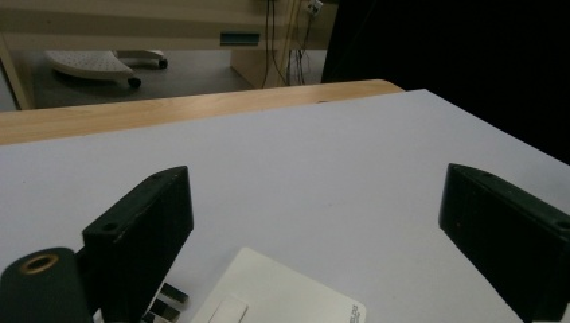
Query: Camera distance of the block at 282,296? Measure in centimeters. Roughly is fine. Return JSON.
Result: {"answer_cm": 17}
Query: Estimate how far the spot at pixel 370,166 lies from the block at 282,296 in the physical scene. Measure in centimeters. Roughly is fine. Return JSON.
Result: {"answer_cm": 21}
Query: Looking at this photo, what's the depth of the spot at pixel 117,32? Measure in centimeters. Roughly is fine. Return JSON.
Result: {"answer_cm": 114}
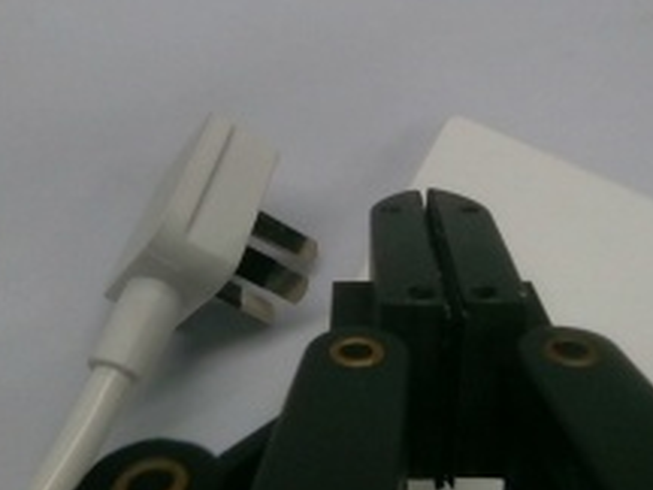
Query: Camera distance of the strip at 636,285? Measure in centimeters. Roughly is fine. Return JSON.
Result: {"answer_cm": 13}
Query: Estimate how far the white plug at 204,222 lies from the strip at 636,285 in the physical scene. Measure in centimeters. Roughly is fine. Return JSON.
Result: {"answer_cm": 9}
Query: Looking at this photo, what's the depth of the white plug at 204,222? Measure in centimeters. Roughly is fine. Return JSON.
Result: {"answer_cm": 12}
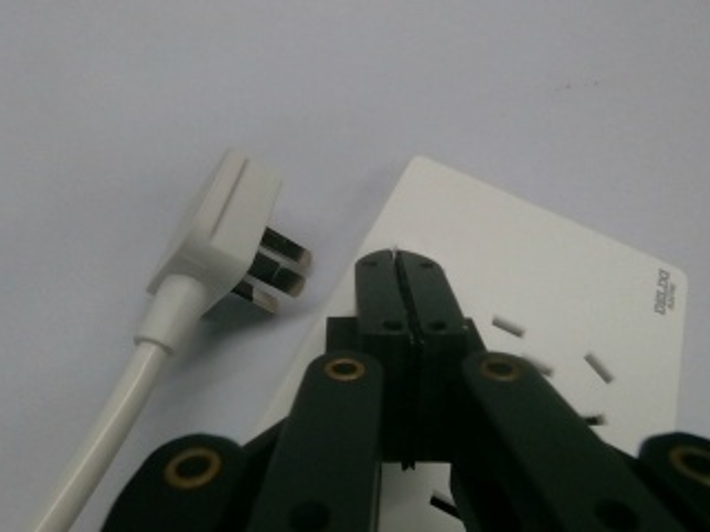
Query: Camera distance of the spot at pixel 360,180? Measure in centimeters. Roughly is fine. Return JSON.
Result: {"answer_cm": 17}
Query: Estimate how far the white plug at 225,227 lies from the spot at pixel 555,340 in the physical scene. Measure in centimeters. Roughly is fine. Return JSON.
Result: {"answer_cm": 8}
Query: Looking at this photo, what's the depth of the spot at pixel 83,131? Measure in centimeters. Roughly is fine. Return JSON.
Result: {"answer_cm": 16}
